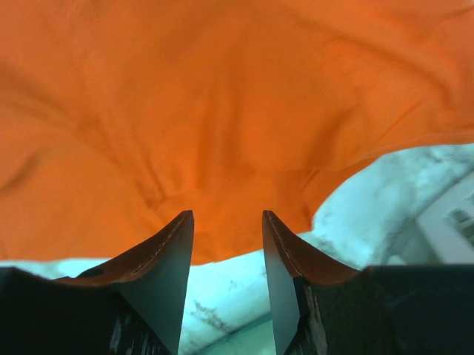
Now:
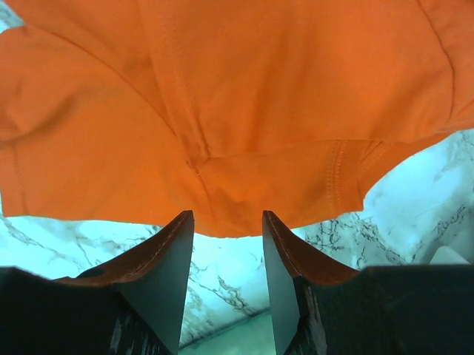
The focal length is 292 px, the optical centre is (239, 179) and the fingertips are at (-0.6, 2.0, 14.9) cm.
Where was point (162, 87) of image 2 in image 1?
[113, 141]
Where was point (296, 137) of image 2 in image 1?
[240, 172]
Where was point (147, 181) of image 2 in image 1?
[113, 221]
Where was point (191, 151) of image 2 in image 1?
[146, 194]
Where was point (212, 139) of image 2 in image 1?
[165, 181]
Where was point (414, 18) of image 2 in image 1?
[322, 66]
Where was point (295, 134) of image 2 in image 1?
[238, 170]
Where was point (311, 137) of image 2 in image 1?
[253, 171]
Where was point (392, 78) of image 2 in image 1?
[315, 116]
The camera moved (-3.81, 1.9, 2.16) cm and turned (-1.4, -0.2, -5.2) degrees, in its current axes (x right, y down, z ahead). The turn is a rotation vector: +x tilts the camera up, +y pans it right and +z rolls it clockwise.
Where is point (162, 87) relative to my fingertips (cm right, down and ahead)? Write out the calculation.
In image 1: (113, 141)
Lens distortion: small
With the camera's turn undone = (113, 141) rotated by (1.4, 0.2, 5.2) degrees = (118, 123)
Disparity in x = 118 - 162 = -44 px
Pixels from centre = 118 - 239 = -121 px
Depth = (focal length * move right - pixels from centre * move ahead) / disparity = (292 * (-3.81) - (-121) * 2.16) / (-44) = (-1112.52 - (-261.36)) / (-44) = -851.16 / (-44) = 19.3 cm
Right of the camera = (x - centre x) * depth / focal length = (162 - 239) * 19.3 / 292 = -5.1 cm
Down from the camera = (y - centre y) * depth / focal length = (87 - 179) * 19.3 / 292 = -6.1 cm
From the fingertips = (right, down, depth) - fingertips = (-5.1, -6.1, 19.3) - (-0.6, 2.0, 14.9) = (-4.5, -8.1, 4.4) cm
Would the fingertips close on that exact spot? no
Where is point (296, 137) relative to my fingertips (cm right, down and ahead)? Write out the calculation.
In image 1: (240, 172)
Lens distortion: small
With the camera's turn undone = (240, 172) rotated by (1.4, 0.2, 5.2) degrees = (242, 165)
Disparity in x = 242 - 296 = -54 px
Pixels from centre = 242 - 239 = 3 px
Depth = (focal length * move right - pixels from centre * move ahead) / disparity = (292 * (-3.81) - 3 * 2.16) / (-54) = (-1112.52 - 6.48) / (-54) = -1119 / (-54) = 20.7 cm
Right of the camera = (x - centre x) * depth / focal length = (296 - 239) * 20.7 / 292 = 4.0 cm
Down from the camera = (y - centre y) * depth / focal length = (137 - 179) * 20.7 / 292 = -3.0 cm
From the fingertips = (right, down, depth) - fingertips = (4.0, -3.0, 20.7) - (-0.6, 2.0, 14.9) = (4.6, -5.0, 5.8) cm
Would the fingertips close on that exact spot? no
